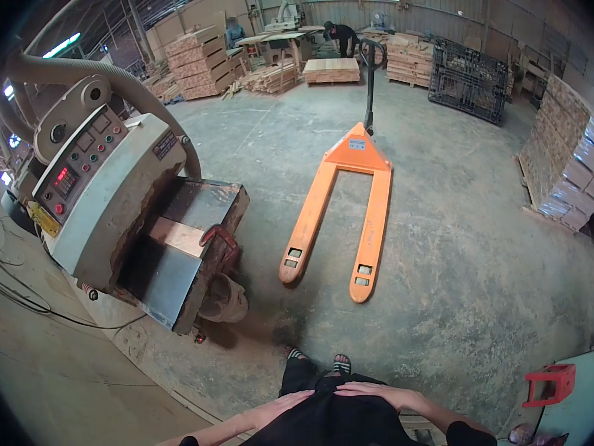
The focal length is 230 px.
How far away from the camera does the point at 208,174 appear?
2.67m

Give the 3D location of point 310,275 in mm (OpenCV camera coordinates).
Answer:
(97, 401, 1695)

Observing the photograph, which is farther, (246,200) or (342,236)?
(342,236)

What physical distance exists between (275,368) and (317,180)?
1.65 m

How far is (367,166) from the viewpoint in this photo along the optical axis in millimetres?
2067

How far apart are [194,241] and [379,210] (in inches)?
56.96

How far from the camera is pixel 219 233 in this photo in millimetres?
870

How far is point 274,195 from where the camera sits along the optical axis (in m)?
2.24

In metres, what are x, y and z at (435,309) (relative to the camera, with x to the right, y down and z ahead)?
(1.026, 0.647, 1.382)

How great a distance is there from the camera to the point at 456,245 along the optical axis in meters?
1.60

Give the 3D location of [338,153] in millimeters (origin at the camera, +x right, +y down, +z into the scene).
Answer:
(394, -673, 2120)

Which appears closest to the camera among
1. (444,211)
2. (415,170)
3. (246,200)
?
(246,200)

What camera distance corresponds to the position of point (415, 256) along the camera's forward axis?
1.62 meters

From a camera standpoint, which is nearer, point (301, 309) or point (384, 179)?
point (301, 309)

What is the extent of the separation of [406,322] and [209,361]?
60.11 inches

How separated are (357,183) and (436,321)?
1401 mm

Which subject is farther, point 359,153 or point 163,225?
point 359,153

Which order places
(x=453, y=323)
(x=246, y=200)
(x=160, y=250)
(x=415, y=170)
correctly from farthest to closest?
(x=415, y=170)
(x=453, y=323)
(x=246, y=200)
(x=160, y=250)

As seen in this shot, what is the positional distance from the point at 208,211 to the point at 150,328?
162.7cm

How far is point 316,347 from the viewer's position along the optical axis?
55.02 inches

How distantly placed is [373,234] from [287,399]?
1437mm

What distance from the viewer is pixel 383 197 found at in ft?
6.01

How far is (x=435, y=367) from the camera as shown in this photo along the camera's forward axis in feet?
3.79
